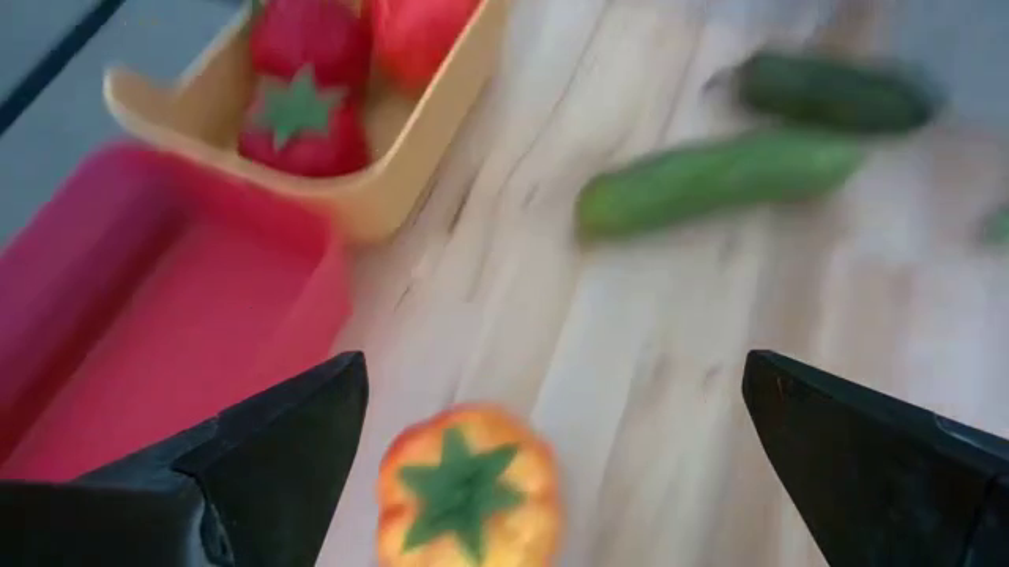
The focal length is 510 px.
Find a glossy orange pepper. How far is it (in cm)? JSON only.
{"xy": [461, 487], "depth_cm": 18.3}
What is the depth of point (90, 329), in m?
0.256
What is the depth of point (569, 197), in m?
0.306
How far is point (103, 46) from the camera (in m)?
1.446
